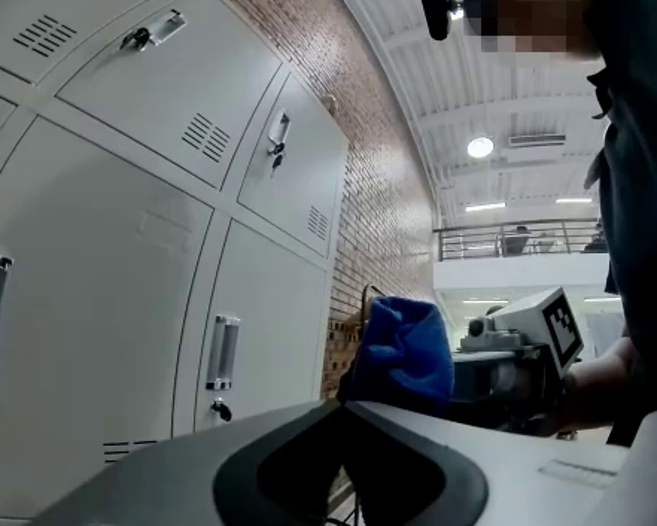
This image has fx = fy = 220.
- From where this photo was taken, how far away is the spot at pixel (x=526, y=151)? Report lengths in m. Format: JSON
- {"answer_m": 3.56}
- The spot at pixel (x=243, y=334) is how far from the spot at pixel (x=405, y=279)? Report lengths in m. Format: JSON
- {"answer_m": 2.66}
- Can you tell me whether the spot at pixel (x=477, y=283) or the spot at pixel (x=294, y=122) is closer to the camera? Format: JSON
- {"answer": "spot at pixel (x=294, y=122)"}
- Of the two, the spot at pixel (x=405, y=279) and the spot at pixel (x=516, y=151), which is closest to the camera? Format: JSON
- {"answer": "spot at pixel (x=405, y=279)"}
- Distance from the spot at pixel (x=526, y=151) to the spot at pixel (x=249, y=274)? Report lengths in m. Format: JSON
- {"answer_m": 5.83}
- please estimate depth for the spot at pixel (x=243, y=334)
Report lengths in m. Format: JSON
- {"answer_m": 0.33}
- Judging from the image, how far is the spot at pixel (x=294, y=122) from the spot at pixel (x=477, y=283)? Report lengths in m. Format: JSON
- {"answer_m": 4.63}
